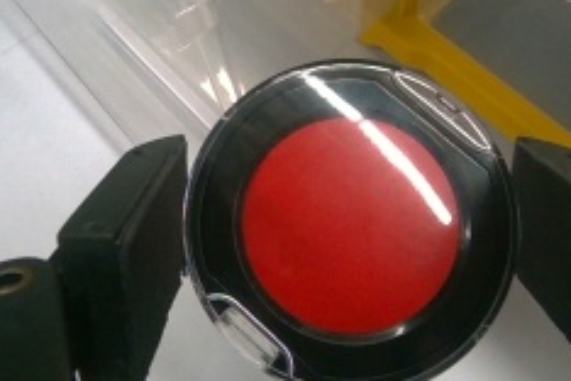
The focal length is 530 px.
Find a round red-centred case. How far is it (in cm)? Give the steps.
Position in the image: (350, 225)
Edges: (186, 227), (516, 227)
Apparent size = 516 - 186 = 330 px
Physical size: about 5.1 cm
Depth = focal length * physical size / apparent size = 530 * 5.1 / 330 = 8.2 cm
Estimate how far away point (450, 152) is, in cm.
8.4
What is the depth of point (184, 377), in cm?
19.9
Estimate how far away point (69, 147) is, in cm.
24.6
